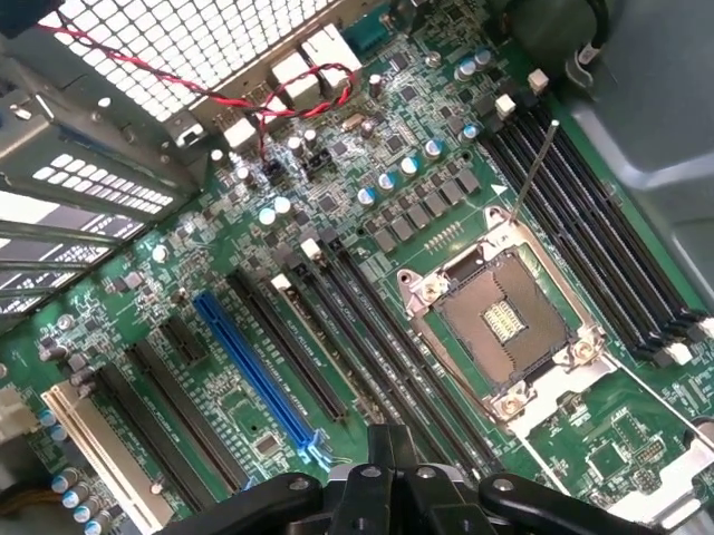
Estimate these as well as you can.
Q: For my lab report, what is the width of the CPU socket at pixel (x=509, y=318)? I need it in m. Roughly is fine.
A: 0.08 m
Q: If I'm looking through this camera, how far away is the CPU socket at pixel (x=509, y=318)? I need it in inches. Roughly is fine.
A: The camera is 9 in from the CPU socket at pixel (x=509, y=318).
